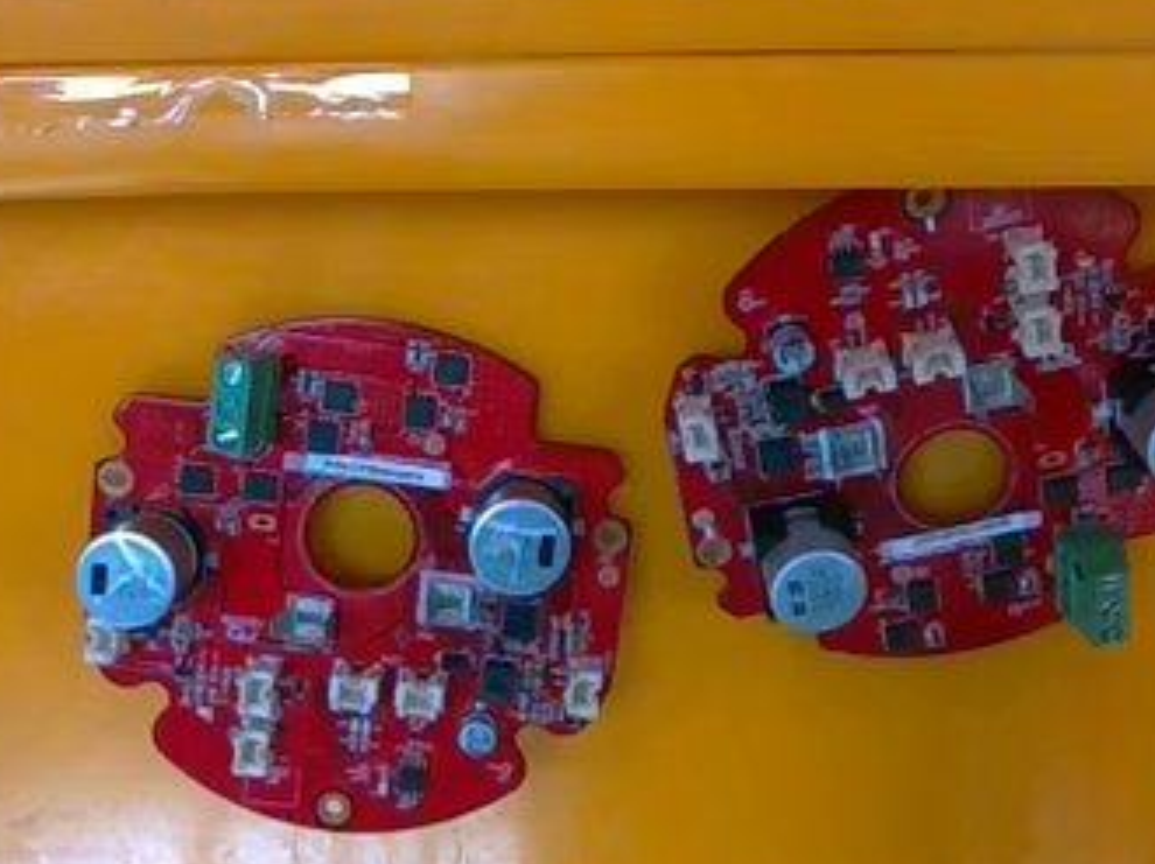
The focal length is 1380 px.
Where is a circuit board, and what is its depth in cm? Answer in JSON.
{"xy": [512, 582], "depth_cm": 21.9}
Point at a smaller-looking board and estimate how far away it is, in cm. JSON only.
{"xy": [1083, 404], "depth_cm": 22.4}
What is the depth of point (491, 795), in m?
0.24
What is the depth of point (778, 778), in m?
0.26
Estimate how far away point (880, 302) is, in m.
0.21
